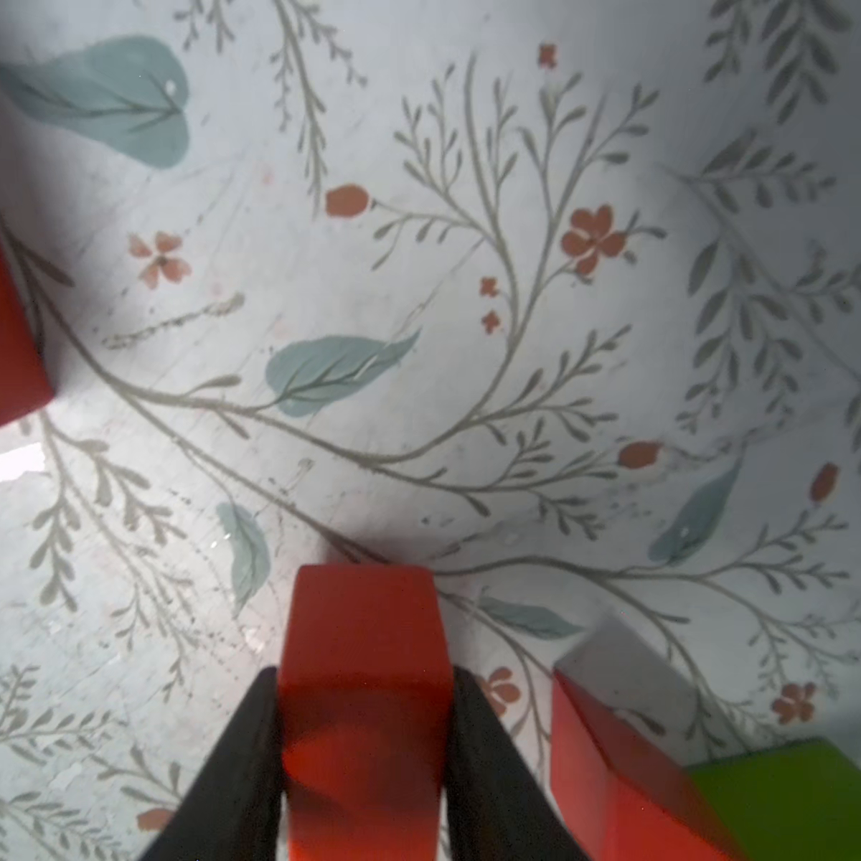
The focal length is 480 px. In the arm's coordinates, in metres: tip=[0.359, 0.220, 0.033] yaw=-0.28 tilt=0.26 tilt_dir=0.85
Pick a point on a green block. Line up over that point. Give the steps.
Green block: pixel (804, 798)
Spot straight below the gripper: (371, 697)
Offset right in the picture ≈ 0.117 m
Offset up in the picture ≈ -0.048 m
Picture right, in the arm's axes = (cos(yaw), sin(yaw)) = (cos(-0.28), sin(-0.28)) = (0.961, -0.276)
Picture up, in the arm's axes = (-sin(yaw), cos(yaw)) = (0.276, 0.961)
Move = offset right × picture right + offset up × picture up = 0.117 × (0.961, -0.276) + (-0.048) × (0.276, 0.961) = (0.099, -0.078) m
New position = tip + move = (0.359, 0.220) + (0.099, -0.078) = (0.458, 0.142) m
Length of the move = √(0.099² + (-0.078)²) = 0.126 m
Lined up before moving (within 0.02 m)? 0.126 ≥ 0.02, so no
